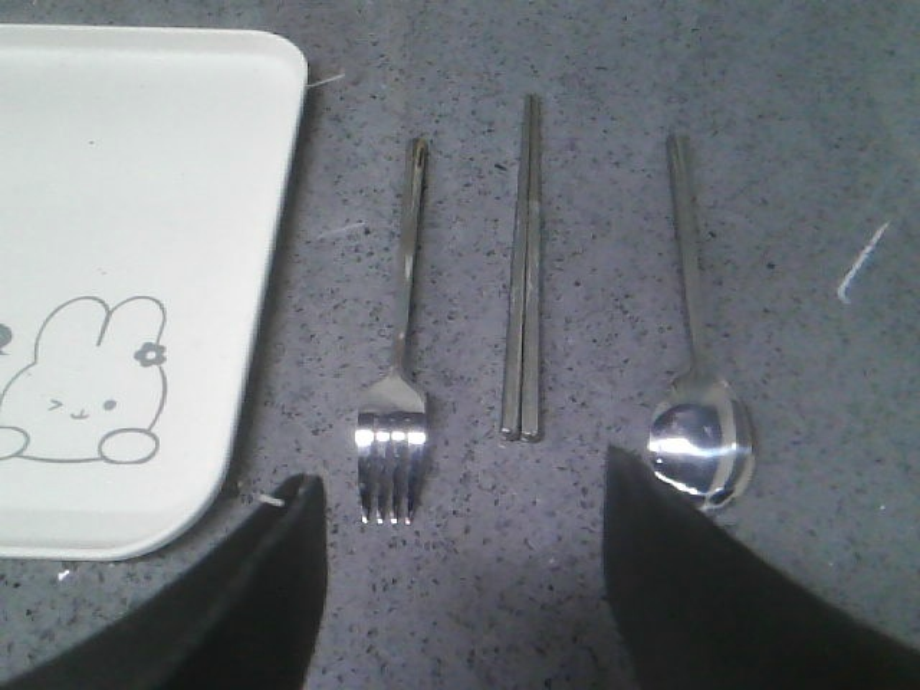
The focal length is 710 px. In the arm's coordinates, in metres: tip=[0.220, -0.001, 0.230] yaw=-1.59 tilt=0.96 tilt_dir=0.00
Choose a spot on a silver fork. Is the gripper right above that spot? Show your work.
Silver fork: pixel (391, 434)
Going straight down, the gripper lands at: (488, 660)
Gap right in the image ~ -0.032 m
Gap up in the image ~ 0.072 m
Image right, in the arm's axes = (cos(yaw), sin(yaw)) = (cos(-1.59), sin(-1.59)) = (-0.019, -1.000)
Image up, in the arm's axes = (-sin(yaw), cos(yaw)) = (1.000, -0.019)
Move = gap right * image right + gap up * image up = -0.032 * (-0.019, -1.000) + 0.072 * (1.000, -0.019) = (0.073, 0.031) m
New position = tip + move = (0.220, -0.001) + (0.073, 0.031) = (0.293, 0.030) m
Length of the move = sqrt(0.073**2 + 0.031**2) = 0.079 m
Lined up (within 0.02 m)? 0.079 >= 0.02, so no
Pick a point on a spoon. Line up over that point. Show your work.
Spoon: pixel (700, 437)
Going straight down, the gripper lands at: (488, 660)
Gap right in the image ~ 0.079 m
Gap up in the image ~ 0.072 m
Image right, in the arm's axes = (cos(yaw), sin(yaw)) = (cos(-1.59), sin(-1.59)) = (-0.019, -1.000)
Image up, in the arm's axes = (-sin(yaw), cos(yaw)) = (1.000, -0.019)
Move = gap right * image right + gap up * image up = 0.079 * (-0.019, -1.000) + 0.072 * (1.000, -0.019) = (0.070, -0.080) m
New position = tip + move = (0.220, -0.001) + (0.070, -0.080) = (0.290, -0.081) m
Length of the move = sqrt(0.070**2 + (-0.080)**2) = 0.106 m
Lined up to begin with (within 0.02 m)? 0.106 >= 0.02, so no
